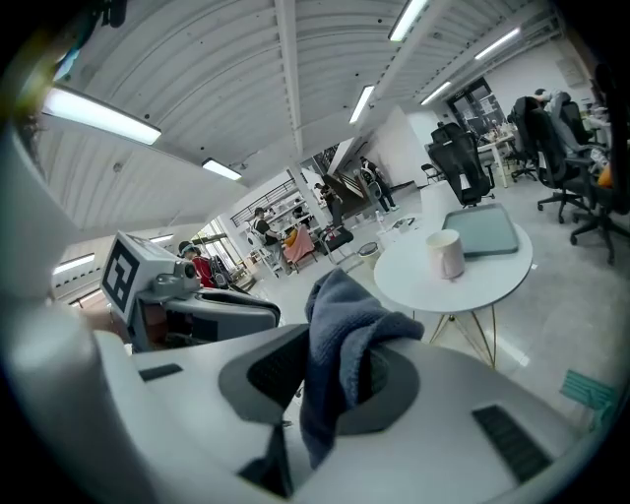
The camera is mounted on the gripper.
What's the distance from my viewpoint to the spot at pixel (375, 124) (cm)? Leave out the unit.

364.3

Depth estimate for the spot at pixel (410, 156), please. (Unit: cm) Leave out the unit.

362.6

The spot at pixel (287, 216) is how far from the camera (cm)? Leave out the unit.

384.0

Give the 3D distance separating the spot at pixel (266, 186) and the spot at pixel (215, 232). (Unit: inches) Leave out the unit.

102.6

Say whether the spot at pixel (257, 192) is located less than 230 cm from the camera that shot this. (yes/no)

No

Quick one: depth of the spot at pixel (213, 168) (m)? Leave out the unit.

1.912

